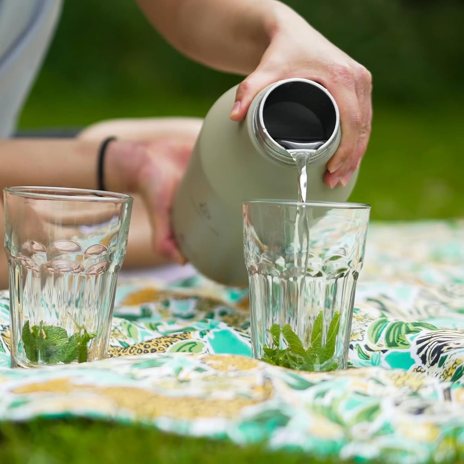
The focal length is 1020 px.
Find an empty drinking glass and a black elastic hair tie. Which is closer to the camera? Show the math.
Empty drinking glass: at (62, 270), depth: about 66.1 cm
Black elastic hair tie: at (102, 162), depth: about 99.7 cm
Compare the depths: 66.1 < 99.7
Answer: empty drinking glass
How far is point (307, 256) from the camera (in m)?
0.67
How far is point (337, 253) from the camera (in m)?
0.67
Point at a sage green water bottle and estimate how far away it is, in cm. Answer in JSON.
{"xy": [253, 170], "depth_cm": 71.7}
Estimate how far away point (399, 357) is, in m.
0.72
